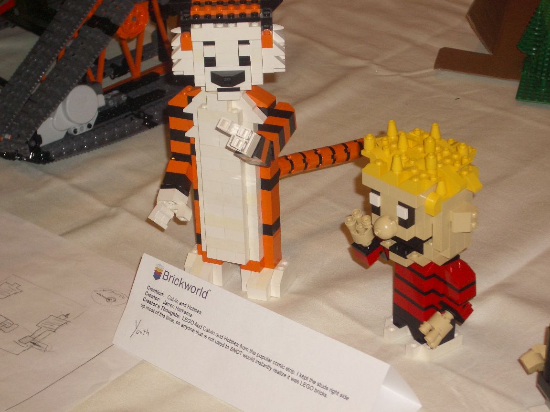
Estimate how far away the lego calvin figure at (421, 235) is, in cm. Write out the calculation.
Edges: (432, 124), (422, 344)
Actual span ≈ 15.4 cm
Apparent span = √((432 - 422)² + (344 - 124)²) = 220 px
Focal length ≈ 1390 px
Distance from the camera = focal length · actual span / apparent span = 1390 · 15.4 / 220 = 97.3 cm
